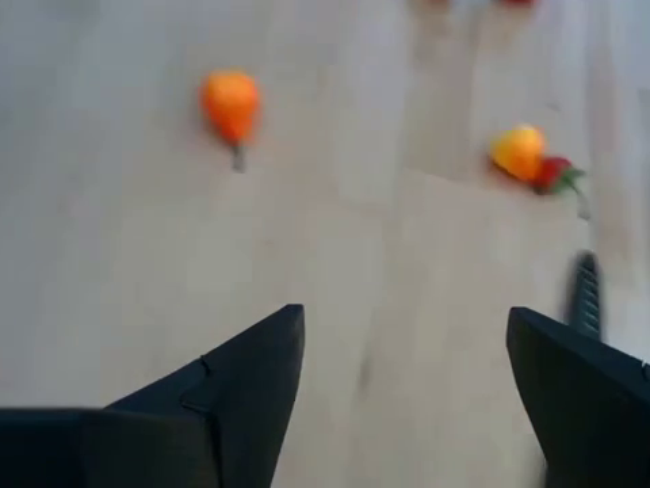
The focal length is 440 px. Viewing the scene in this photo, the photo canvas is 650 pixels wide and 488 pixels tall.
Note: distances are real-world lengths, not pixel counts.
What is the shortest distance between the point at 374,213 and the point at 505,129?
0.392ft

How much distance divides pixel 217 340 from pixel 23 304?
0.281 feet

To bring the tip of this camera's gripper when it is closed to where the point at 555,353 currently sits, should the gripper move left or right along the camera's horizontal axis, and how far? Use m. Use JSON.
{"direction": "right", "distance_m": 0.024}

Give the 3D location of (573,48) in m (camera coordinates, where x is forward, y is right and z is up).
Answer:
(0.332, 0.198, 0.157)

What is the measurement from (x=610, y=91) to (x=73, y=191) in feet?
1.223

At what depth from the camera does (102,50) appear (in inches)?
10.08

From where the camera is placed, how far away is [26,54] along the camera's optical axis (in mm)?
247

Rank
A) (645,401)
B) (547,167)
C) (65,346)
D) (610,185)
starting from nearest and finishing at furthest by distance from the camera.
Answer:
(645,401) → (65,346) → (547,167) → (610,185)

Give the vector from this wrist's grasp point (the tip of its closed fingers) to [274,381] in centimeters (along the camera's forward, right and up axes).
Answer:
(-2.6, -2.9, -0.5)

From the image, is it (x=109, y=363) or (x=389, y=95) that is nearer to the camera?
(x=109, y=363)

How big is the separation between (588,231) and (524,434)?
0.460 ft

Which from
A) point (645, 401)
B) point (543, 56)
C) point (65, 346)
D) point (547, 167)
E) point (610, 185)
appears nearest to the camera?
point (645, 401)

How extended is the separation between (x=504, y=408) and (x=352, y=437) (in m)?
0.085

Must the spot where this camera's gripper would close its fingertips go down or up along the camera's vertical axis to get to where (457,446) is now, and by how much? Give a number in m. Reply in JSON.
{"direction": "down", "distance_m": 0.084}

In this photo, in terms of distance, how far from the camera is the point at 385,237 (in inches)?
9.79

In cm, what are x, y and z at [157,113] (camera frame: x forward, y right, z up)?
(24.9, -9.1, 7.2)

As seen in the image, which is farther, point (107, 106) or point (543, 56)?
point (543, 56)

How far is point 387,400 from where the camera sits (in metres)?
0.219

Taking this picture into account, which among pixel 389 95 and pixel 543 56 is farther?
pixel 543 56

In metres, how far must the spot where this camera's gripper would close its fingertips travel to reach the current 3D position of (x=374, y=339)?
0.124

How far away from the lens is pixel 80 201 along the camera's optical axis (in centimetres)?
22.6

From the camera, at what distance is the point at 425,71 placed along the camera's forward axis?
0.295 metres

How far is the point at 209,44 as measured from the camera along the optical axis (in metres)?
0.270

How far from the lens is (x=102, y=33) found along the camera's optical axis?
260 millimetres

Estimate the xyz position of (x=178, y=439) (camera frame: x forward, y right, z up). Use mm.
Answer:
(51, -17, -22)

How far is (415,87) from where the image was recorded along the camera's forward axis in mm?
289

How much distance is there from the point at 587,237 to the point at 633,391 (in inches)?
9.87
